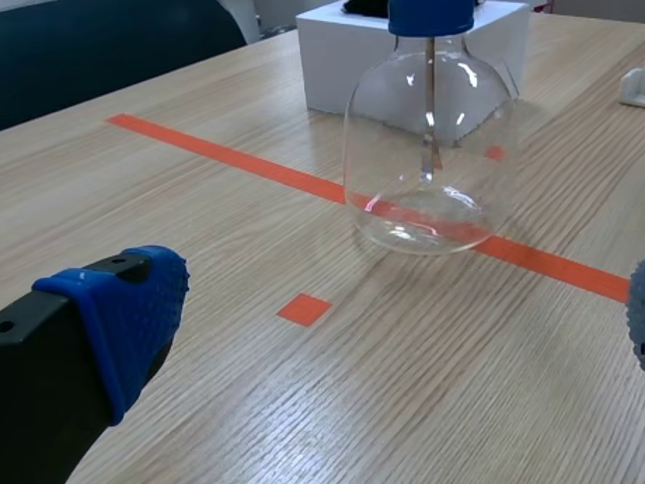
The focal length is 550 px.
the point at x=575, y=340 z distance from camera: 9.2 inches
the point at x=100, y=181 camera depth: 15.9 inches
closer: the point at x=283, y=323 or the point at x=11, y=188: the point at x=283, y=323
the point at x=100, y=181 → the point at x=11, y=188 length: 2.5 inches
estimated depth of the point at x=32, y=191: 15.7 inches
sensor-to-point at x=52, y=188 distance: 15.7 inches
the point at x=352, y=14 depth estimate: 17.8 inches
